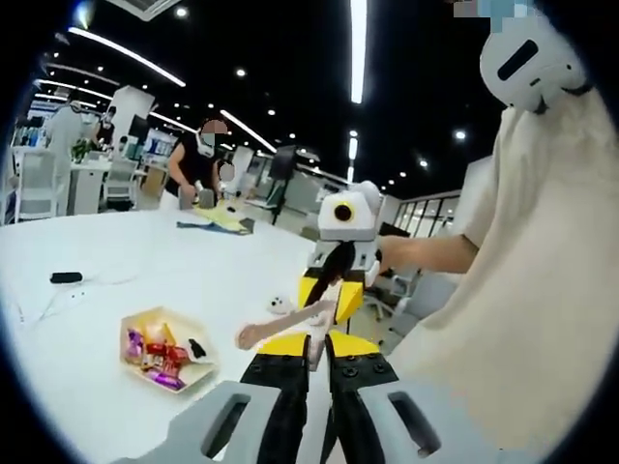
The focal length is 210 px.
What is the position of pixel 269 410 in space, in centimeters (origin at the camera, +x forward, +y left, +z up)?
(4.2, 1.3, -4.9)

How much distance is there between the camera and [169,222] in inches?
35.73

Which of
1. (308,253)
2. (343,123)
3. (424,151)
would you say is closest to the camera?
(308,253)

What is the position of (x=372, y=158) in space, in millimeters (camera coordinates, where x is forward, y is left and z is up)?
(4602, -1434, 1935)

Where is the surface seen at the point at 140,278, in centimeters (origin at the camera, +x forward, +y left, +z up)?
(42.0, 49.4, -11.8)

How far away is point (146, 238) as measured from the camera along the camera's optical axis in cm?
63.8

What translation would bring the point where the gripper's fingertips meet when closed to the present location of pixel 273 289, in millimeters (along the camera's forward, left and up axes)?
(606, 148, -142)

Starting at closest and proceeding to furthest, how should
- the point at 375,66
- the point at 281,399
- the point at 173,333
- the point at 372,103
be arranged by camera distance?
the point at 281,399, the point at 173,333, the point at 375,66, the point at 372,103

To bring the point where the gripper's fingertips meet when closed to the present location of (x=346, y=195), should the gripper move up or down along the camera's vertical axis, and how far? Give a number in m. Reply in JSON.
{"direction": "up", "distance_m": 0.104}

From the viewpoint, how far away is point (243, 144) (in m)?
5.22

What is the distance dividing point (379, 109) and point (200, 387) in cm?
362.1

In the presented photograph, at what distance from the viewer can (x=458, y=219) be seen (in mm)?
2322

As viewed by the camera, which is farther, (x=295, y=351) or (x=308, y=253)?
(x=308, y=253)

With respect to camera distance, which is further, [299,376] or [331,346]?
[331,346]

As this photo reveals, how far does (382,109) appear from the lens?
2.69 meters

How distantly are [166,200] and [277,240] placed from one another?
3.053 feet

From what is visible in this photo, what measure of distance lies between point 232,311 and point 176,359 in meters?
0.26

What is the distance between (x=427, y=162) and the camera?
3.63m

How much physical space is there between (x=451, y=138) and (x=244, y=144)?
5169 millimetres

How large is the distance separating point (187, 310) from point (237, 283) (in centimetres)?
25.2

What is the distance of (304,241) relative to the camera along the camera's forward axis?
5.609 feet

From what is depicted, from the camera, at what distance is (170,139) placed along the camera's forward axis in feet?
12.14

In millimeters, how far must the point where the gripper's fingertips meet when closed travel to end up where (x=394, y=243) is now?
260

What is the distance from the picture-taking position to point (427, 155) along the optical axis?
132.16 inches

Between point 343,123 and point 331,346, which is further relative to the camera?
point 343,123

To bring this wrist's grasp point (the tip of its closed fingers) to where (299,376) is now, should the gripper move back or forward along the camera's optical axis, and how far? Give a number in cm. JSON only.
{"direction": "back", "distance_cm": 5.9}

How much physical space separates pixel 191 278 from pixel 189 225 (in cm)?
56.9
